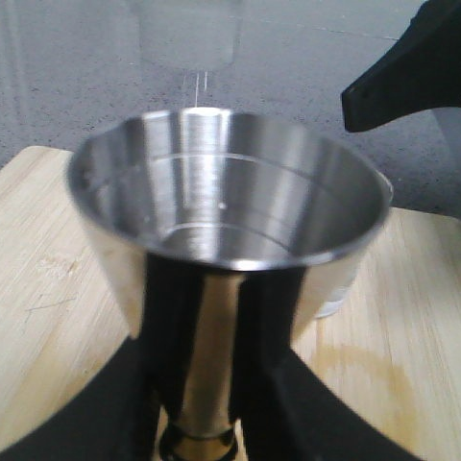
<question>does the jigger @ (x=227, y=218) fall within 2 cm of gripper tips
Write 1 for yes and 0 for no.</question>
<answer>0</answer>
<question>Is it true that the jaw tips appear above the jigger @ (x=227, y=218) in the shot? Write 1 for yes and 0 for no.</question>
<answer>0</answer>
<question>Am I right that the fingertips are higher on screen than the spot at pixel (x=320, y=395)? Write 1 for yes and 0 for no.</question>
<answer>1</answer>
